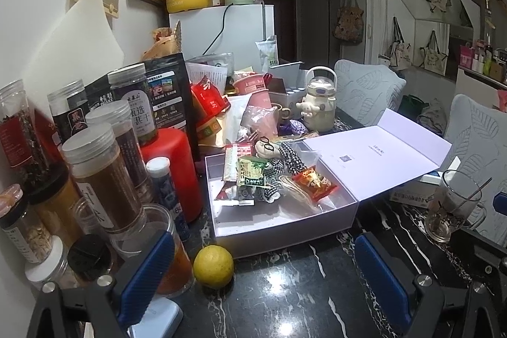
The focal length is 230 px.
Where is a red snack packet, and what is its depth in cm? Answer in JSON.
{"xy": [313, 182], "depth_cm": 37.4}
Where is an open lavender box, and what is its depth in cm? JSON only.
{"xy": [282, 232], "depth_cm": 31.2}
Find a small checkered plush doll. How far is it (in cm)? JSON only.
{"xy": [282, 158], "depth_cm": 44.8}
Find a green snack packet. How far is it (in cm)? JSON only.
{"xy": [250, 174], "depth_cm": 38.8}
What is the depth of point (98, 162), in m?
0.165
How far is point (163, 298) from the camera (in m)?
0.230
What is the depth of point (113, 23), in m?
0.455
